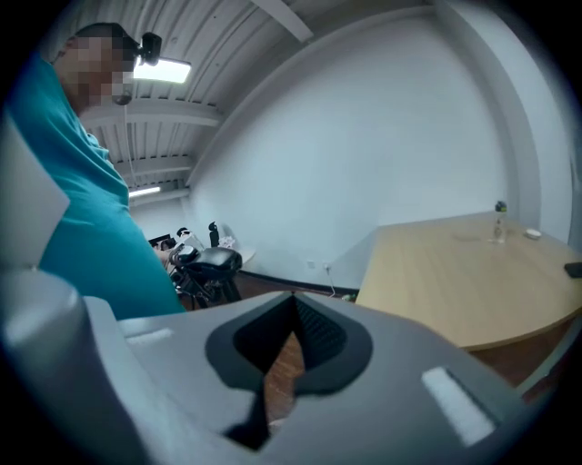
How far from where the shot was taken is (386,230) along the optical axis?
828 millimetres

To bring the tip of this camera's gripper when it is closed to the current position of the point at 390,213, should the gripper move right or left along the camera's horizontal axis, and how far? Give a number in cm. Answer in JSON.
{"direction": "right", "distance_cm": 73.9}

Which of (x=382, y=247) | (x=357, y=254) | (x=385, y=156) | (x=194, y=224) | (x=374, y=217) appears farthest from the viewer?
(x=194, y=224)

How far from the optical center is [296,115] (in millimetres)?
1070

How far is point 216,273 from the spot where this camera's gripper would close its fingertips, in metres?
0.161

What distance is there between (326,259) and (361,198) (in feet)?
2.216

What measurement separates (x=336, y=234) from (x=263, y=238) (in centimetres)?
100.3

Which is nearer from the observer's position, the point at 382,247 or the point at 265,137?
the point at 382,247

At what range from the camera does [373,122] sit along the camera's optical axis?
0.759 metres

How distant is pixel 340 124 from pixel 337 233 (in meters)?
0.914

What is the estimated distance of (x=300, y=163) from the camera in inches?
47.37

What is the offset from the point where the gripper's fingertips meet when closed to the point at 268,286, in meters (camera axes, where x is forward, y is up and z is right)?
(1.743, -0.769, -0.318)

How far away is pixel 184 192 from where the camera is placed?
3192 millimetres

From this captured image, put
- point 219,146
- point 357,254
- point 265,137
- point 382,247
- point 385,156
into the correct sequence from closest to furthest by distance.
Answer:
point 382,247, point 385,156, point 357,254, point 265,137, point 219,146

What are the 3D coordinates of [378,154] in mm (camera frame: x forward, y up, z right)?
(821, 531, 624)

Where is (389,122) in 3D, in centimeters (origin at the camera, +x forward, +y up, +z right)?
(69.3, 74.6, 68.5)

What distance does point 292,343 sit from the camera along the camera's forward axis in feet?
2.928

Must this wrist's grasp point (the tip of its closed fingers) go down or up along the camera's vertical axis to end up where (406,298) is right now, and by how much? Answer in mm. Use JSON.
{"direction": "down", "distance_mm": 143}

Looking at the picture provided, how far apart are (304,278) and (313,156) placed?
1.314 metres

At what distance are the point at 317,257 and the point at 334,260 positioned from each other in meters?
0.177

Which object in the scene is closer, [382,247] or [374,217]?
[382,247]

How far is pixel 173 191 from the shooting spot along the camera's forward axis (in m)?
2.981

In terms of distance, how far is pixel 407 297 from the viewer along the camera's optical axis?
29.5 centimetres

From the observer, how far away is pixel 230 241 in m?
1.360

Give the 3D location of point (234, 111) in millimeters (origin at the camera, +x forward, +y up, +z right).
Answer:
(1341, 1479, -722)

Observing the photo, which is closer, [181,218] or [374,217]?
[374,217]

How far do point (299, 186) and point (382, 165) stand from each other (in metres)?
0.732
